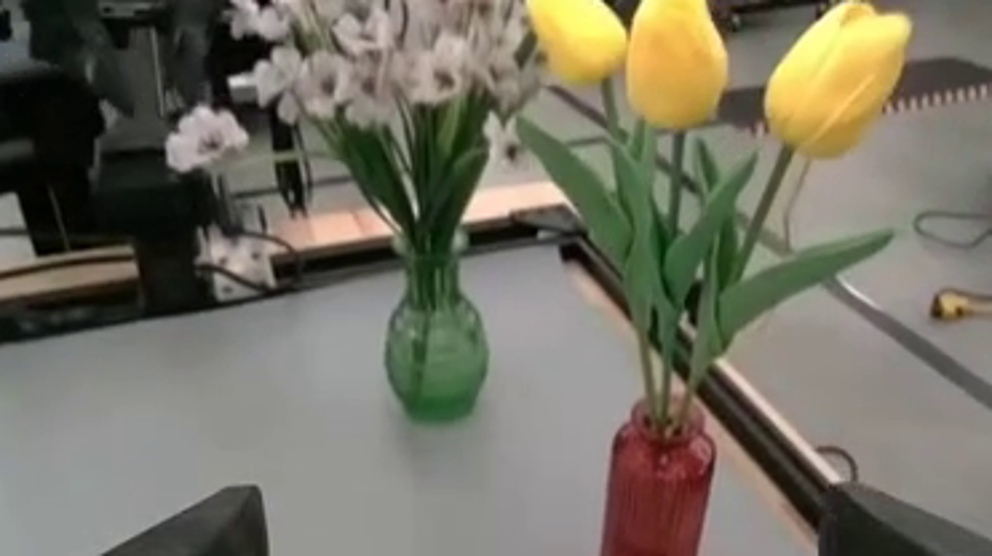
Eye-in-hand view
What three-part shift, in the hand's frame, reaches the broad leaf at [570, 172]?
right by 34 mm, then up by 7 mm, then forward by 283 mm
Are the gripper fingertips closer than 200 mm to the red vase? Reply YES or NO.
NO
